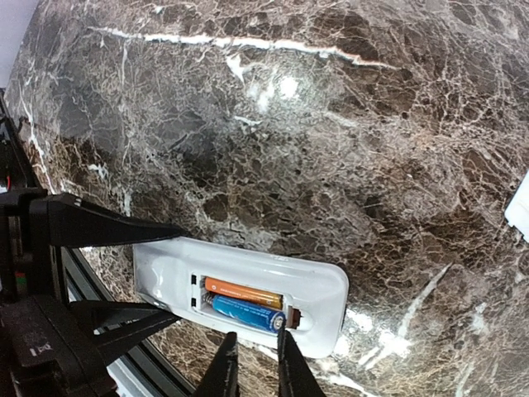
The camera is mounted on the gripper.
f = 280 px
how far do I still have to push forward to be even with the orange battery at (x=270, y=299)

3.3 cm along the approach axis.

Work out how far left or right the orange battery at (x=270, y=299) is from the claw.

Maybe 0.6 cm to the right.

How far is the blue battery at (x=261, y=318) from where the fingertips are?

Roughly 3.3 cm.

